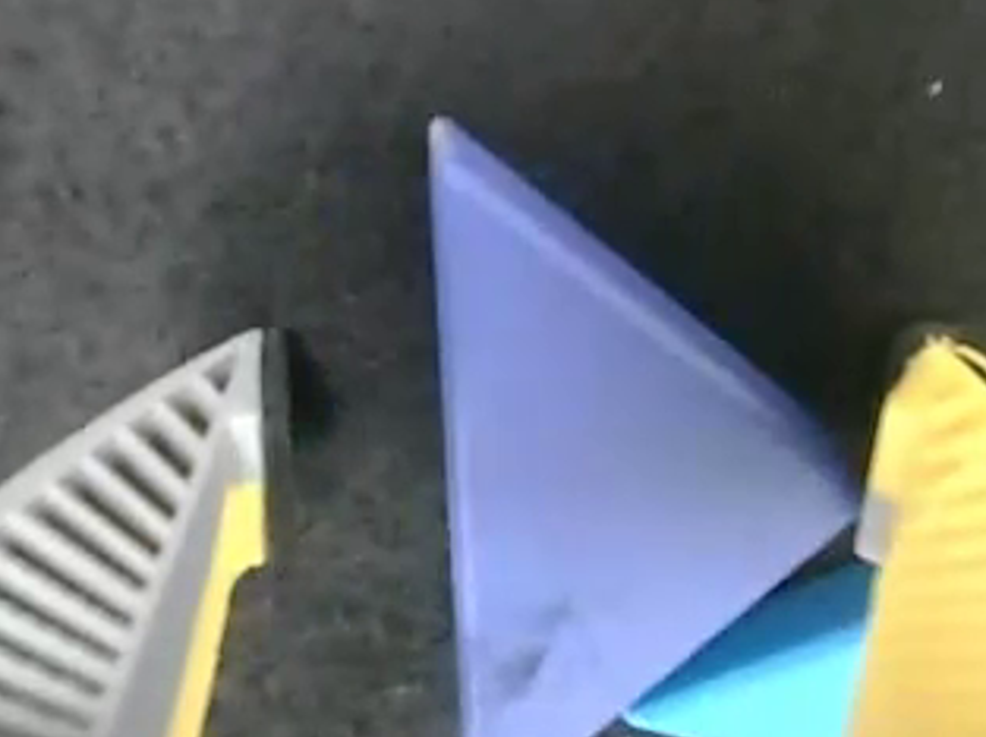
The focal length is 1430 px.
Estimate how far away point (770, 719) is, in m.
0.120
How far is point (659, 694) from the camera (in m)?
0.122
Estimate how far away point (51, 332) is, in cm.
11.1
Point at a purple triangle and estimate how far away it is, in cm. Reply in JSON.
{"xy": [596, 508], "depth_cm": 11.6}
